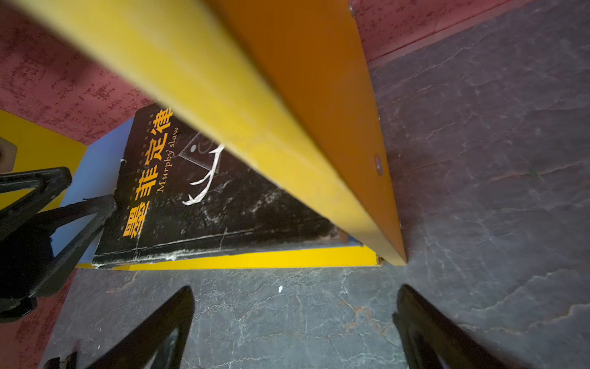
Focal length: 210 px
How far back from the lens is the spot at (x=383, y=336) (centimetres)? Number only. 19.0
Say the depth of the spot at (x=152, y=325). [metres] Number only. 0.071
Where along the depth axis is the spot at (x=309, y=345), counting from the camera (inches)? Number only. 8.6
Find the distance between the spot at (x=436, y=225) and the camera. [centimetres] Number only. 20.0
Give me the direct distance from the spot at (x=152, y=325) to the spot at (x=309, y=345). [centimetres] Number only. 19.9
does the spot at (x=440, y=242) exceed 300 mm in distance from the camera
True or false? false
